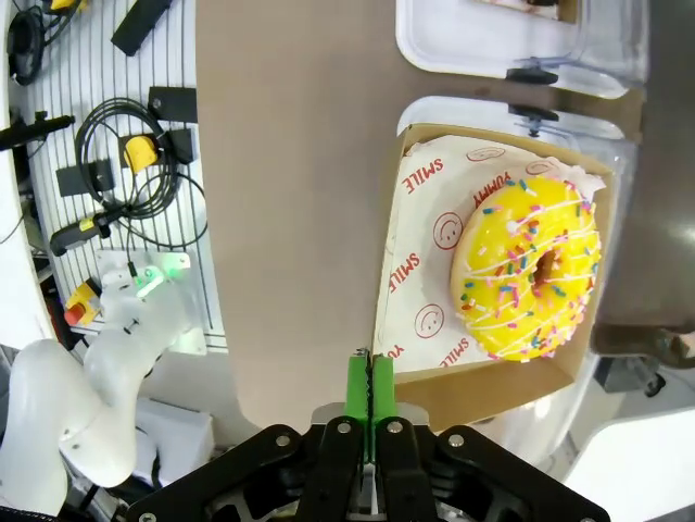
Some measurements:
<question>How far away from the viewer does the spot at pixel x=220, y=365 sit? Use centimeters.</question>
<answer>Roughly 182.9 centimeters.</answer>
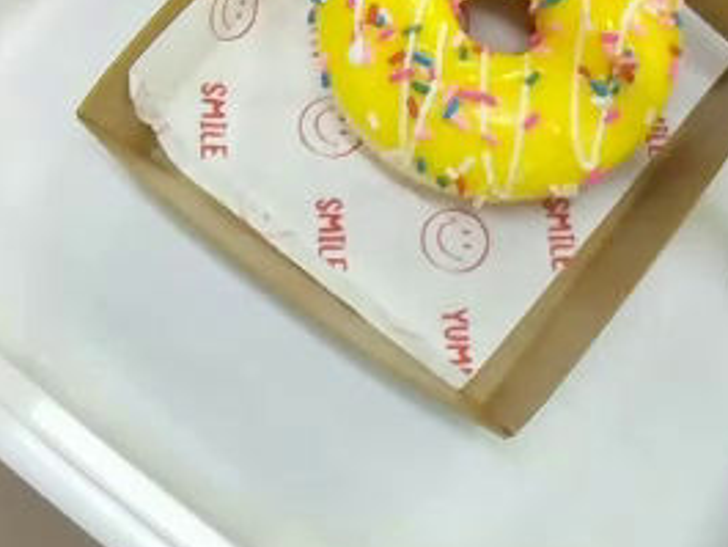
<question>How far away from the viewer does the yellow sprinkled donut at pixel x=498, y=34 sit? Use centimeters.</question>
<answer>Roughly 25.5 centimeters.</answer>
